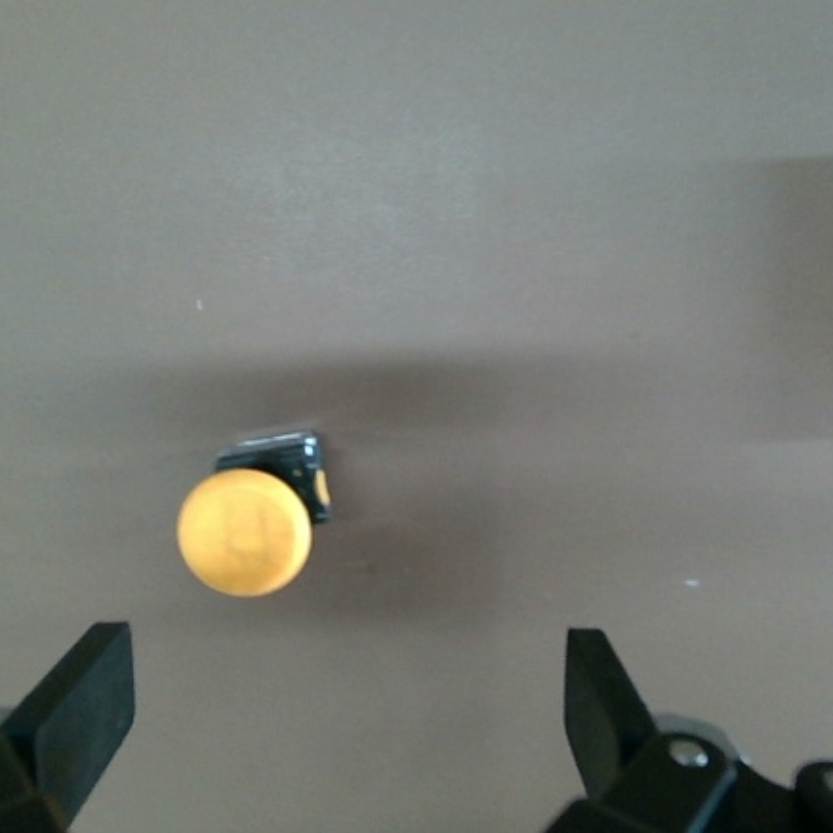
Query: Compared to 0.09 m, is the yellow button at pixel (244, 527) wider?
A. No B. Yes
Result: A
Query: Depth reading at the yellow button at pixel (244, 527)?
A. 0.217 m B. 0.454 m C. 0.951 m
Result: A
